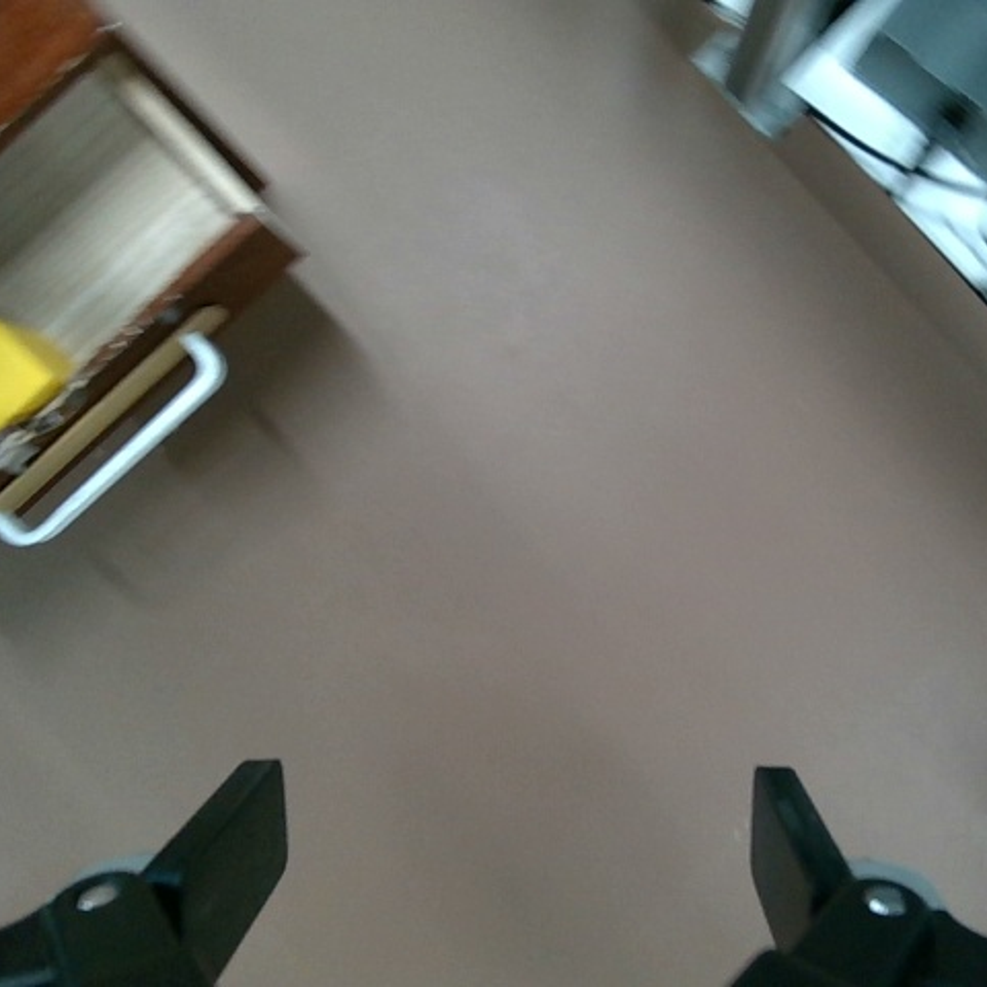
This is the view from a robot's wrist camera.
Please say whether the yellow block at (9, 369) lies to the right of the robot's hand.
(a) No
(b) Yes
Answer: (a) No
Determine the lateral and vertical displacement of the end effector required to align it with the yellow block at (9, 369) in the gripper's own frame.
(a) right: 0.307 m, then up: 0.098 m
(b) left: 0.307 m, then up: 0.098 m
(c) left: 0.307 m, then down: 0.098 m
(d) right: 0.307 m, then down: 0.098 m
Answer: (b) left: 0.307 m, then up: 0.098 m
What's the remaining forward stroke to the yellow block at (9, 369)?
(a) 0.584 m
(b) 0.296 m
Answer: (b) 0.296 m
